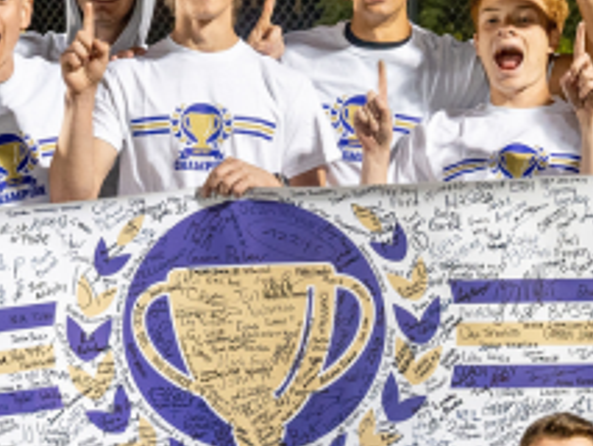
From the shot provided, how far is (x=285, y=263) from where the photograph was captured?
4371 mm

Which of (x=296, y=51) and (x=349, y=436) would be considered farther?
(x=296, y=51)

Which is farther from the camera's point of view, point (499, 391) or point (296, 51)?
point (296, 51)

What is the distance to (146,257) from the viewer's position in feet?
14.4

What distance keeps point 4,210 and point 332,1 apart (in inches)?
905

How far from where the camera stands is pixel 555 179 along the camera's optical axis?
168 inches

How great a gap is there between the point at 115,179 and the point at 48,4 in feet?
51.1

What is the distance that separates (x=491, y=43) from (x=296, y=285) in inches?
31.2

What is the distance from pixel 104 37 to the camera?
208 inches

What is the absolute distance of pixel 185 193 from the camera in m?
4.41

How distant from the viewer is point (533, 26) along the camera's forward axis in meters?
4.61

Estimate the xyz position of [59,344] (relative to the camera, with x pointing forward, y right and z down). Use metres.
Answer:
(4.35, -0.54, 0.28)

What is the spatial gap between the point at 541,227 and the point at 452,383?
40 cm

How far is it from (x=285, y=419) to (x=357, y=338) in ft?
0.81

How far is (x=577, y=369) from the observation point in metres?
4.26

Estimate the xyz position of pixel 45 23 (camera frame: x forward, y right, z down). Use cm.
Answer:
(2302, -300, -238)

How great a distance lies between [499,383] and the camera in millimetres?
4300

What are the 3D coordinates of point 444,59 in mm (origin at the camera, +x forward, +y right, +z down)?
(5044, 388, -428)

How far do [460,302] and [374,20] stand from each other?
0.99m

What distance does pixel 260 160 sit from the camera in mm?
4772
